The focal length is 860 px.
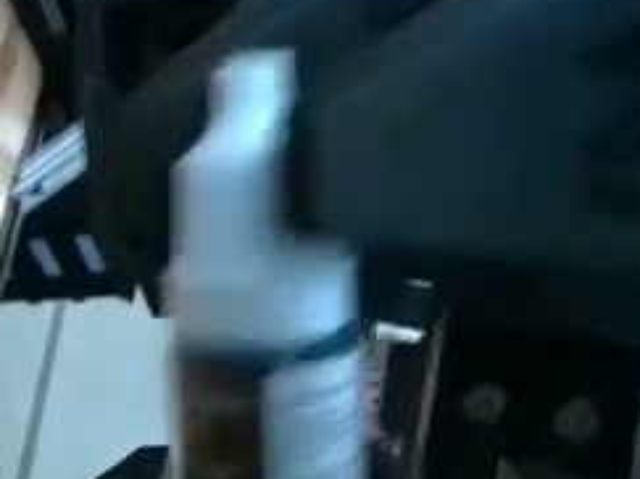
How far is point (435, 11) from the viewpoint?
9.2 centimetres

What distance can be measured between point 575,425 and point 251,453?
0.105m

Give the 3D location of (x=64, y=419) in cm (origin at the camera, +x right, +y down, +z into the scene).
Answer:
(-76.7, 53.8, 246.2)

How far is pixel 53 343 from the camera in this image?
8.017 ft

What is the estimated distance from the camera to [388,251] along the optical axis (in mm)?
81

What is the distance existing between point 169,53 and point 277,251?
0.406 feet

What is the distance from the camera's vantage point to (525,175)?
94 mm

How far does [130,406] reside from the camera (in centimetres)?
301.0

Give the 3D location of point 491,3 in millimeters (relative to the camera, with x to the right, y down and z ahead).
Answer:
(17, -24, 92)

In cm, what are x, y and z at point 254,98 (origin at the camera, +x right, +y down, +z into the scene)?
(-0.6, -1.2, 7.5)

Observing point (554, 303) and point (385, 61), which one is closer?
point (385, 61)

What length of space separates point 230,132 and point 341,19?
0.045m

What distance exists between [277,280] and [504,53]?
3.4 cm

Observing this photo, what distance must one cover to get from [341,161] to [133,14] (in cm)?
12.3

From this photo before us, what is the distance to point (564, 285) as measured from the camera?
115 mm

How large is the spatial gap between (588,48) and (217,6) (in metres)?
0.096

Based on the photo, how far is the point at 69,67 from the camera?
578 mm

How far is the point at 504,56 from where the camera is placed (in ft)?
0.292

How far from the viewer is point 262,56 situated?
0.257ft
